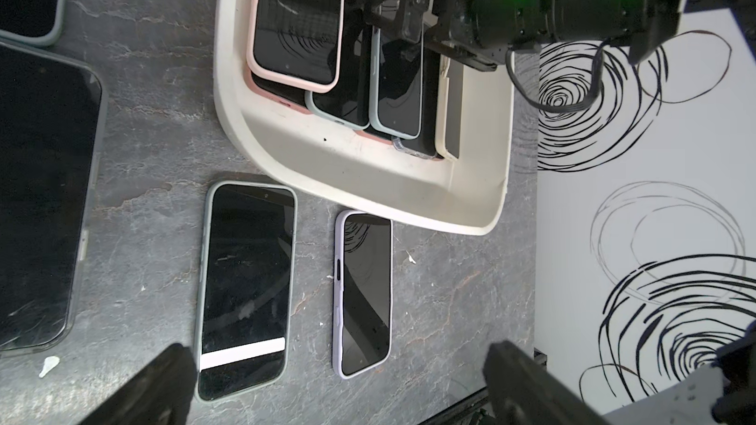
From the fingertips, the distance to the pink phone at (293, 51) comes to 21.4 cm.
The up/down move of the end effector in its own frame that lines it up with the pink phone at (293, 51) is 6.0 cm up.
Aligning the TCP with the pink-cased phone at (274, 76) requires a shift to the left.
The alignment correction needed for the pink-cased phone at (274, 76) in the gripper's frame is 4.9 cm to the left and 4.5 cm up.
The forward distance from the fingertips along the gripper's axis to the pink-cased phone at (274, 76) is 18.5 cm.
